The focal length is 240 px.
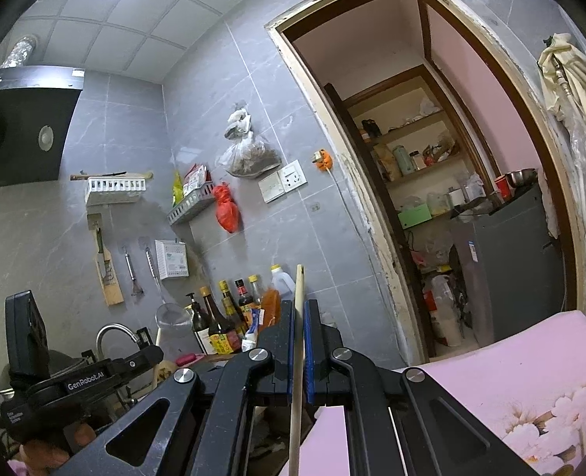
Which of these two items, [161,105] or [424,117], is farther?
[424,117]

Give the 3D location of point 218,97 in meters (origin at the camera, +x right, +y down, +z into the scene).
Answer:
(-0.330, -0.628, 0.900)

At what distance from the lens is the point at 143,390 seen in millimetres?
569

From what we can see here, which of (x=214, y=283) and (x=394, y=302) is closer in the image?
(x=394, y=302)

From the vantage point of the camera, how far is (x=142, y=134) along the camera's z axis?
0.96 meters

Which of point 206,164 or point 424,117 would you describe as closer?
point 206,164

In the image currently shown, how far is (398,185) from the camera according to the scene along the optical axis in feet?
5.98

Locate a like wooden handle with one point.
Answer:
(297, 372)

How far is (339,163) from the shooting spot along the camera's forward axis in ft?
2.29

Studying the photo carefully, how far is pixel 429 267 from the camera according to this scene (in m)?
1.56

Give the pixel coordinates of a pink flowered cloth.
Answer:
[526, 379]

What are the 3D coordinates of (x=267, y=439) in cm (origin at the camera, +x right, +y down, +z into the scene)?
(-9.4, 72.9, 63.9)

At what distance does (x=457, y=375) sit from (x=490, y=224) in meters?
0.80

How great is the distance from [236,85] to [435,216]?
157.7 cm

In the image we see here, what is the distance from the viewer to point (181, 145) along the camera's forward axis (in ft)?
3.44

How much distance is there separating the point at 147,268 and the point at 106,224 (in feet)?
0.80

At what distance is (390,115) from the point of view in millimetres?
1768

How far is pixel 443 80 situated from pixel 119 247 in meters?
2.26

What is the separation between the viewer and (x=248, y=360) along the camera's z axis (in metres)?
0.07
